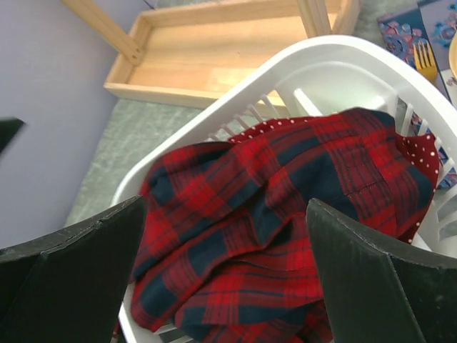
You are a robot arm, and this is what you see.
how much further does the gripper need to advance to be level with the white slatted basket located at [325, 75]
0.232 m
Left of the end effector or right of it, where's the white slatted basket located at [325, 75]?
right
